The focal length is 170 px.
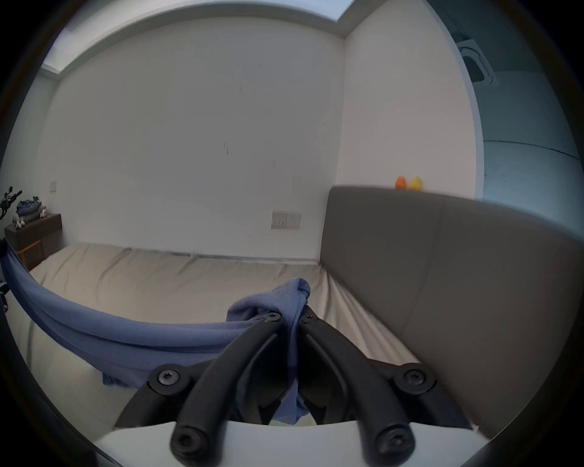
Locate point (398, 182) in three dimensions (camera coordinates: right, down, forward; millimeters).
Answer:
(382, -185, 527)

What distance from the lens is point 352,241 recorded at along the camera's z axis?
751 mm

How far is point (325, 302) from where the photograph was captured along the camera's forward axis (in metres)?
0.67

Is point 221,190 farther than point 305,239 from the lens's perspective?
No

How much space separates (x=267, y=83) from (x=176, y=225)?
40.14 inches

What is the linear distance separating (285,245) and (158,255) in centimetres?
79.6

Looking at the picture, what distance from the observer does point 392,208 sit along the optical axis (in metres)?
0.52

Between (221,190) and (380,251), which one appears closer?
(380,251)

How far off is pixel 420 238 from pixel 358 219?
0.33 m

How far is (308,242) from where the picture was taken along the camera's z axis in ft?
3.64

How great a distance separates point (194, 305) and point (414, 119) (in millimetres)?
1077

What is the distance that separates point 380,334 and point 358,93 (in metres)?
1.22

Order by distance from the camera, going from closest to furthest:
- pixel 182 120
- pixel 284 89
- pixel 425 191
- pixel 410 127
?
pixel 425 191
pixel 410 127
pixel 182 120
pixel 284 89

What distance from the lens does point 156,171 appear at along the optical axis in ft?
2.49

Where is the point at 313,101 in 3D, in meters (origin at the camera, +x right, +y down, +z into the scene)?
(0.137, -0.836, 0.876)

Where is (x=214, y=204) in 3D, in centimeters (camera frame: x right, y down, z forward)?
(-43.8, -16.6, 90.8)

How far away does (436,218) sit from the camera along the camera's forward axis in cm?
35.3

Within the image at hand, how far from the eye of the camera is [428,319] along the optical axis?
1.105 feet

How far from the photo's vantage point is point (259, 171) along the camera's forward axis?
0.93 meters

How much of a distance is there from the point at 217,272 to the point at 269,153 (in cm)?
70.6

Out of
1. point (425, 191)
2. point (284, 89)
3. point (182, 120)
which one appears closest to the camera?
point (425, 191)

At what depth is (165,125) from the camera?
0.70m

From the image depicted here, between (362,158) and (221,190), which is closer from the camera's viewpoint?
(362,158)
